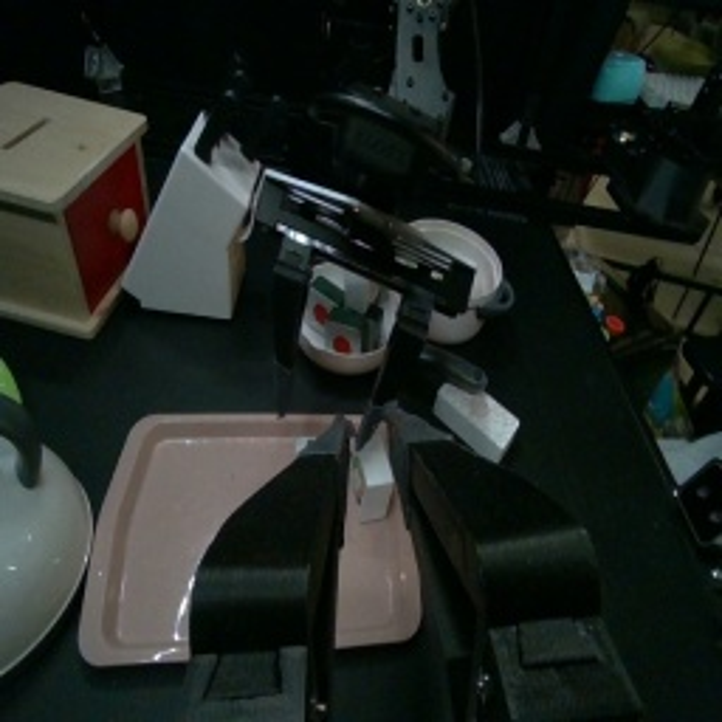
Query: What's the camera's distance to the point at (x=303, y=432), in millimeters? No need to be exact.
Result: about 399 millimetres
Query: How far does the camera sit from the point at (x=390, y=255), in millimeters? No need to be exact.
Result: about 282 millimetres
Query: Next, the distance between the point at (x=424, y=669) and the point at (x=444, y=283). In millimeters, please. No need to be exact.
Result: about 197 millimetres
Query: How long would a straight line from the point at (x=415, y=252) to the point at (x=390, y=255) be, in millimeters? No need to be exact.
Result: about 16 millimetres
Query: what is distance of the point at (x=424, y=669) to the camera
In millimeters, please. No need to be exact.
Result: about 302 millimetres
Query: Estimate how far from the lens the point at (x=294, y=210) is. In millimeters, please. No need to be exact.
Result: about 277 millimetres
Query: how far away is the point at (x=415, y=252) from the camera in this shot
In millimeters, please. No need to be exact.
Result: about 279 millimetres
Query: I'd like to know the distance between the point at (x=294, y=210) and the point at (x=303, y=432). In millimeters, please. No need to be exact.
Result: about 171 millimetres
